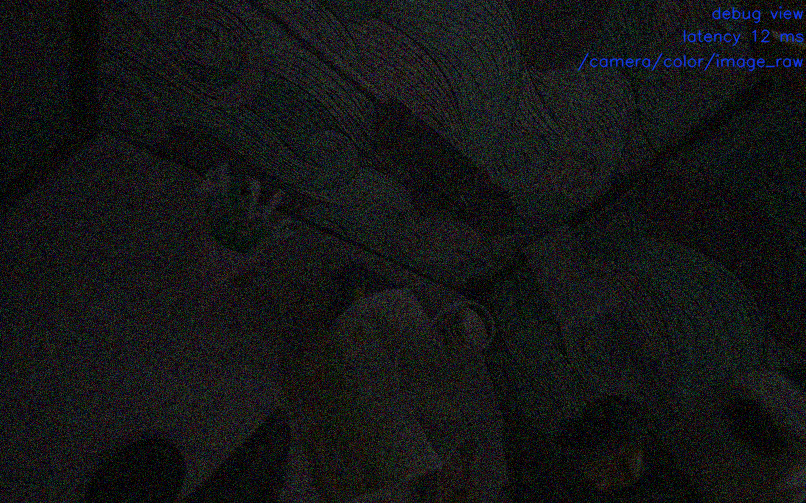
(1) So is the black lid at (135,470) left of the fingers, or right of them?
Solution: Left.
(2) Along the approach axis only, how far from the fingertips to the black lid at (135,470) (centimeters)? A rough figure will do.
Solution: I'd say 13 centimeters.
